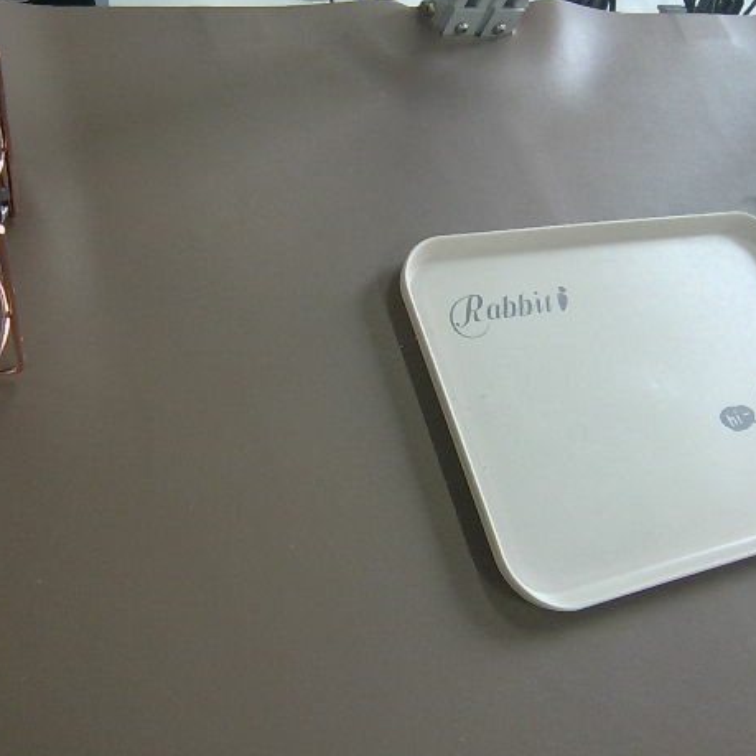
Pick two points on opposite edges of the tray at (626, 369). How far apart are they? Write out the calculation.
True size ≈ 22.4 cm
Edges: (589, 224), (696, 570)
Size in pixels = √((696 − 589)² + (570 − 224)²) = 362 px
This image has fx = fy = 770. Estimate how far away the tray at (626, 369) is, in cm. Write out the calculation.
Distance = focal length × true size / size in pixels = 770 × 22.4 / 362 = 47.6 cm
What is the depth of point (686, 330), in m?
0.496
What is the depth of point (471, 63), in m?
0.546
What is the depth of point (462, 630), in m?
0.375
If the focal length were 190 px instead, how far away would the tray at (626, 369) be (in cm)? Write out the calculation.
Distance = focal length × true size / size in pixels = 190 × 22.4 / 362 = 11.8 cm
